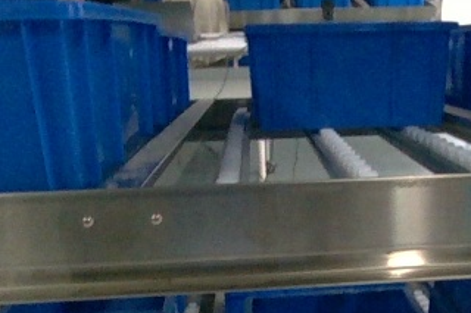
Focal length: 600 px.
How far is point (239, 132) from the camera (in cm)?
100.7
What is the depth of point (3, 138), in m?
0.472
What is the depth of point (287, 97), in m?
0.986
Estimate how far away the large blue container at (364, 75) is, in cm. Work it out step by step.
Real size ≈ 32.2 cm
Endpoints: (253, 77), (445, 74)
Size in pixels = √((445 − 253)² + (77 − 74)²) = 192 px
Depth = focal length × real size ÷ size in pixels = 600 × 32.2 ÷ 192 = 100.6 cm
